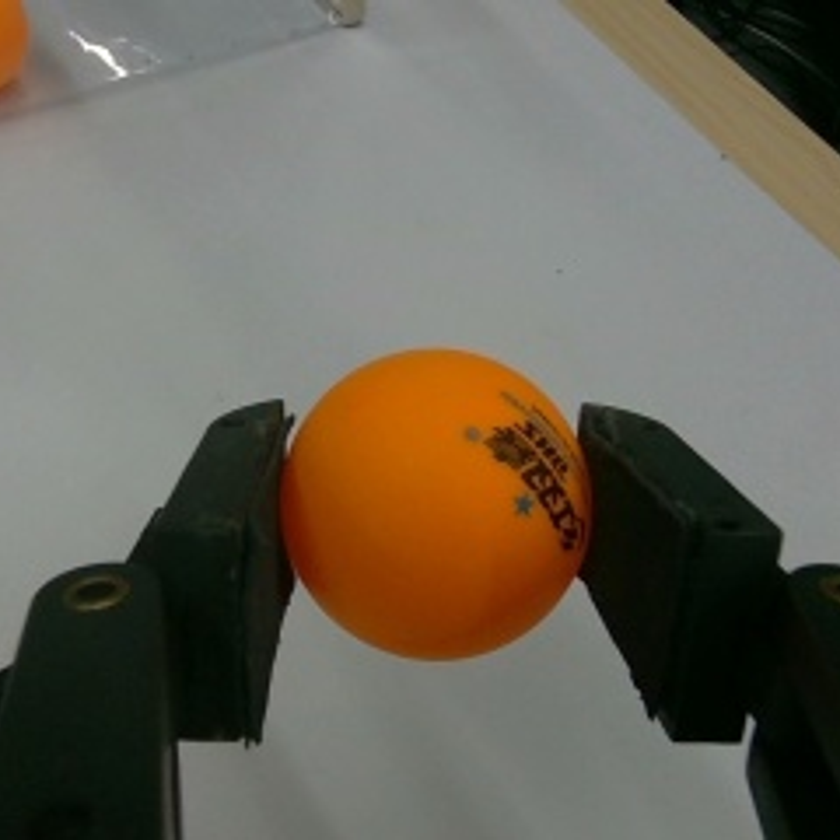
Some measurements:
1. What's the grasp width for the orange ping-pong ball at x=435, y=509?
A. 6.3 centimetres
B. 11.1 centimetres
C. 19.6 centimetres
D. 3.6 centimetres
D. 3.6 centimetres
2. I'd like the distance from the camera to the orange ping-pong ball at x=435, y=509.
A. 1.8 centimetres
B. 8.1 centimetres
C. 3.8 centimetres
B. 8.1 centimetres
